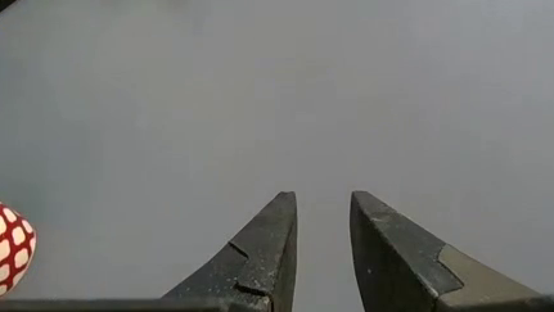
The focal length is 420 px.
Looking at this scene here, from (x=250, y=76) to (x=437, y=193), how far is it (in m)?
0.167

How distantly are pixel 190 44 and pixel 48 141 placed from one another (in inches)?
6.52

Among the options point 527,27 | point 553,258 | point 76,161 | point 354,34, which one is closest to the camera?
point 553,258

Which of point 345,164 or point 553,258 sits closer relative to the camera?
point 553,258

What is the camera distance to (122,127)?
35.6cm

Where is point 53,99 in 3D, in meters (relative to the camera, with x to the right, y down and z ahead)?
(-0.226, -0.058, 0.430)

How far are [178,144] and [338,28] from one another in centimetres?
14.7

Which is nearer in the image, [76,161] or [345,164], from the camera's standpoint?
[345,164]

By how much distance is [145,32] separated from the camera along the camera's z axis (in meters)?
0.410

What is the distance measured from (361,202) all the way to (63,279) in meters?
0.282

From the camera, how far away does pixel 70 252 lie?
315 millimetres

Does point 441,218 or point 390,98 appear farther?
point 390,98

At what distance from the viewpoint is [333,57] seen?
0.948ft

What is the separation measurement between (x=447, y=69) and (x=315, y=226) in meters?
0.124

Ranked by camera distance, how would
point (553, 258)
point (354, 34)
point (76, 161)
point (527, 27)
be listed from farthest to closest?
point (76, 161) → point (354, 34) → point (527, 27) → point (553, 258)

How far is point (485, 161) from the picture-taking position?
212 mm

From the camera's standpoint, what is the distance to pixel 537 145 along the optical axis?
0.203 metres

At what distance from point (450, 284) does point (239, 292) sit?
0.030 metres

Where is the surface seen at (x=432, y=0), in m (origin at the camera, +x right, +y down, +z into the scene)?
(0.106, -0.106, 0.273)

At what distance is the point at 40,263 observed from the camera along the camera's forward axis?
0.325 metres

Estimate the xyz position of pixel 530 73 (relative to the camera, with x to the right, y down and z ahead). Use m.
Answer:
(0.141, -0.046, 0.221)

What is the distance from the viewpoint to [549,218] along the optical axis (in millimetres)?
187

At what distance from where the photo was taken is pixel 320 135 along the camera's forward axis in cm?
26.4
